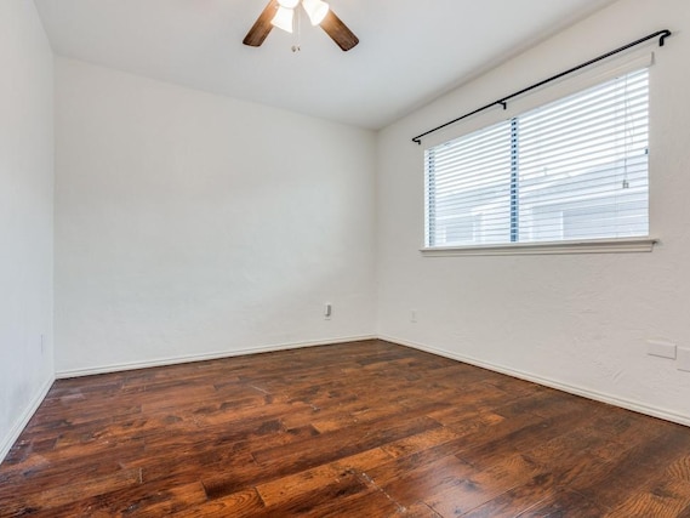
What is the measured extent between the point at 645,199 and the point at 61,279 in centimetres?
388

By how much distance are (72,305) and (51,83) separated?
1.62 m

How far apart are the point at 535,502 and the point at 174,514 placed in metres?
1.23

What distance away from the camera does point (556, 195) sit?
2475 mm

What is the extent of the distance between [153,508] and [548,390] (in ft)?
7.70

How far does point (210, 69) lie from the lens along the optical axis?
109 inches

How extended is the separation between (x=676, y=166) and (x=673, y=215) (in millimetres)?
259

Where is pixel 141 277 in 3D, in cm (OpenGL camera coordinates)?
(-167, -15, -284)

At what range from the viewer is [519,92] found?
8.59ft

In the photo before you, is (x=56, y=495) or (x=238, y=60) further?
(x=238, y=60)

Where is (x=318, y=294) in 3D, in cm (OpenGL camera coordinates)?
(-29, -38, -374)

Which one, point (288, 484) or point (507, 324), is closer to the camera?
point (288, 484)

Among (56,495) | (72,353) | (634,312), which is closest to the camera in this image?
(56,495)

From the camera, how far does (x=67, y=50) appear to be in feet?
8.21

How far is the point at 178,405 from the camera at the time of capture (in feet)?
6.82

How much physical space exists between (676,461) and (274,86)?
3.49 metres

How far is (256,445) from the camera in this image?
1611 mm

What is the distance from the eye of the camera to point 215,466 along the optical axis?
144cm

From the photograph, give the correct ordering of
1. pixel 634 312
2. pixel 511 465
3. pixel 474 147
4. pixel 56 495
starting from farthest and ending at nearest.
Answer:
pixel 474 147
pixel 634 312
pixel 511 465
pixel 56 495

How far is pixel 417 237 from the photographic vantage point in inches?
141

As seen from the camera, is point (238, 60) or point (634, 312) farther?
point (238, 60)

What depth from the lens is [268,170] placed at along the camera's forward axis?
345cm

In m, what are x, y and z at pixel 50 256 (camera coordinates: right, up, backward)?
(-2.08, 0.02, -2.44)
